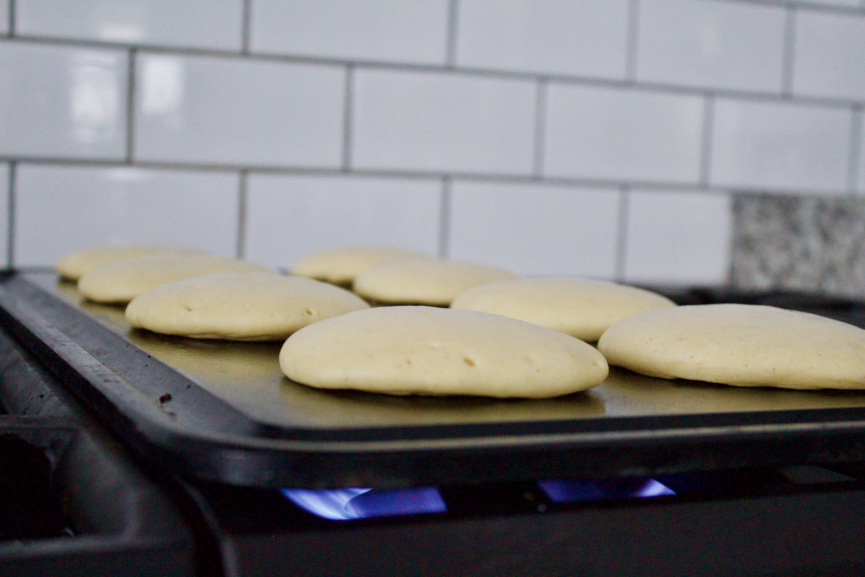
The white subway tile at (120, 209) vs the round pancake at (440, 355): is the first one nearer the camera? -> nope
Roughly how far is the point at (353, 82) from the point at (754, 120) in the actual scene (inches)? Number only. -> 12.7
Determine whether the point at (578, 78) is positioned at a distance of less than 20 in from the camera. -> nope
how far away is the point at (794, 37) from the camera in this shot
In inches, please. Number only. -> 41.5
Depth of the point at (353, 82) from the viewer (inches)? Number only. -> 36.4
How far is the point at (754, 120) from me, looking through this camera (inches)? Number only. -> 41.2
